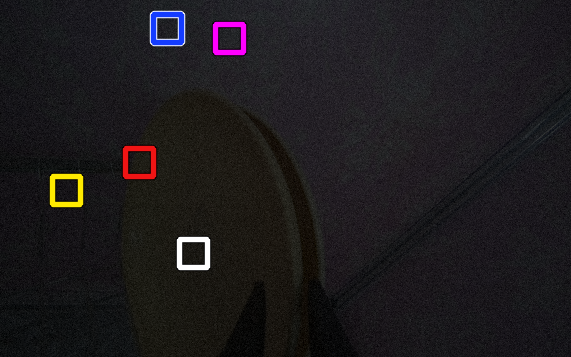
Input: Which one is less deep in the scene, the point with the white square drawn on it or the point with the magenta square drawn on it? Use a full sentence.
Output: Measured from the camera, the closer of the point with the white square drawn on it and the point with the magenta square drawn on it is the point with the white square drawn on it.
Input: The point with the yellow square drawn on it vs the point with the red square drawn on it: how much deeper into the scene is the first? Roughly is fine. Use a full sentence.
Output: The camera's distance to the point with the yellow square drawn on it is greater than its distance to the point with the red square drawn on it by 10 cm.
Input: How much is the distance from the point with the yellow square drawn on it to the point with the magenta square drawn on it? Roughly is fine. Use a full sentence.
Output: The segment joining the point with the yellow square drawn on it and the point with the magenta square drawn on it has a length of 29 cm.
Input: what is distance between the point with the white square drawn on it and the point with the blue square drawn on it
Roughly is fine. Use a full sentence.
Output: The point with the white square drawn on it and the point with the blue square drawn on it are 21 cm apart.
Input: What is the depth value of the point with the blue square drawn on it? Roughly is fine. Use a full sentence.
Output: The estimated depth of the point with the blue square drawn on it from the camera is 21 cm.
